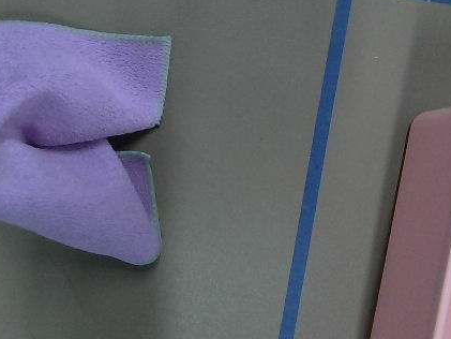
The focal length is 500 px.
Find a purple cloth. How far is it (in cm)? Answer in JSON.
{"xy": [49, 89], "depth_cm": 27.7}
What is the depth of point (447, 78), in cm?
34.4
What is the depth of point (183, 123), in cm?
34.8
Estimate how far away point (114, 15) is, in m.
0.349
